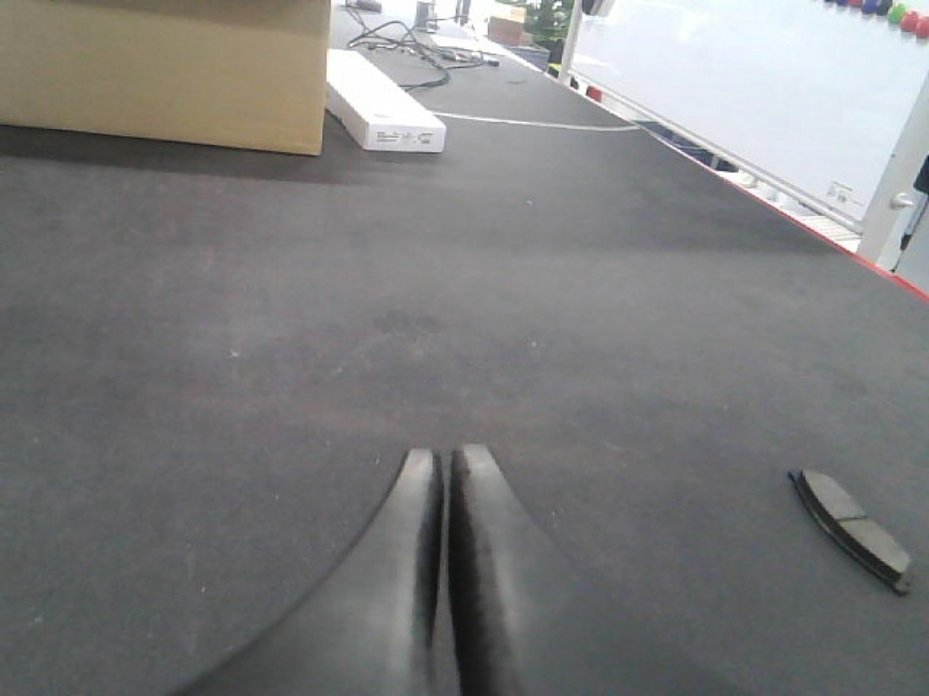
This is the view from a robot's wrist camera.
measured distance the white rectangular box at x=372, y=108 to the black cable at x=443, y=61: 85cm
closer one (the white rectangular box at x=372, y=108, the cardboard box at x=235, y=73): the cardboard box
